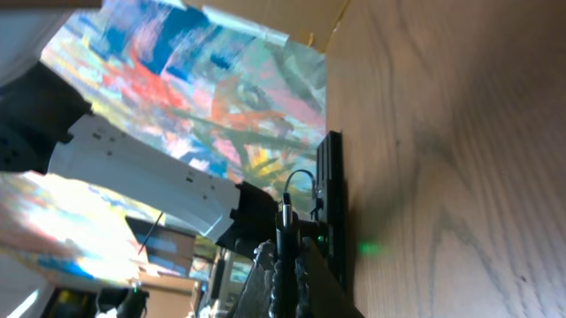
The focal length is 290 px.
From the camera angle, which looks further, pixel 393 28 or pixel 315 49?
pixel 315 49

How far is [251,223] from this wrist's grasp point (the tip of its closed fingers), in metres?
0.27

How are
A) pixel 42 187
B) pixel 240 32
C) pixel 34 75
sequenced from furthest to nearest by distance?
pixel 42 187, pixel 240 32, pixel 34 75

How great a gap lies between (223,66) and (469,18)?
0.73m

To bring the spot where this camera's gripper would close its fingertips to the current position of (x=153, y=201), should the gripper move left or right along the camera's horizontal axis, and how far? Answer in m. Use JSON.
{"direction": "left", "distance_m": 0.142}

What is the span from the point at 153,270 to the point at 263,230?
2983mm

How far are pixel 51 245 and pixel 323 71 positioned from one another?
3058mm

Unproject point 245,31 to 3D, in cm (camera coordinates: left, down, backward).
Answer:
(9.6, -34.8, -78.6)

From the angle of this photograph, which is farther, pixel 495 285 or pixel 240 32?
pixel 240 32

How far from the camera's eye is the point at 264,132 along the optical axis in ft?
3.62

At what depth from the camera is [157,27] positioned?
31.80 inches

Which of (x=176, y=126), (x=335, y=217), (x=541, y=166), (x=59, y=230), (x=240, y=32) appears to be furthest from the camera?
(x=59, y=230)

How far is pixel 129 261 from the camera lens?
9.007 ft

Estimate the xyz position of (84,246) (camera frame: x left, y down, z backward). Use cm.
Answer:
(176.1, 80.2, -255.5)

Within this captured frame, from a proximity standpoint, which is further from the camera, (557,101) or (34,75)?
(34,75)

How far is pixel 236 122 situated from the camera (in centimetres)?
107.4

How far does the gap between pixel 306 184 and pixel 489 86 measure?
111.7cm

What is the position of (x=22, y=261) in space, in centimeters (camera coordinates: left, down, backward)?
(286.8, 115.1, -316.6)

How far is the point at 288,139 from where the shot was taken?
111.3 cm

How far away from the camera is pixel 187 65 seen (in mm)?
899

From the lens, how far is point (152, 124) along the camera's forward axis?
1.12 metres

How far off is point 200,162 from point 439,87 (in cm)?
113.5

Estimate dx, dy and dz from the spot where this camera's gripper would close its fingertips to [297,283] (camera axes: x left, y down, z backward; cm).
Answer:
(-0.4, -0.4, 2.6)

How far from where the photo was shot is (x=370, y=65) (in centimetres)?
47.1

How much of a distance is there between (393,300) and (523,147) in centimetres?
17.8

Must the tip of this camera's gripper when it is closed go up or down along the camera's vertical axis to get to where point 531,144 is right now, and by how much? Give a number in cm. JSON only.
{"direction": "up", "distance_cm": 4.4}

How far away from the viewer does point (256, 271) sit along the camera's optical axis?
0.07 m
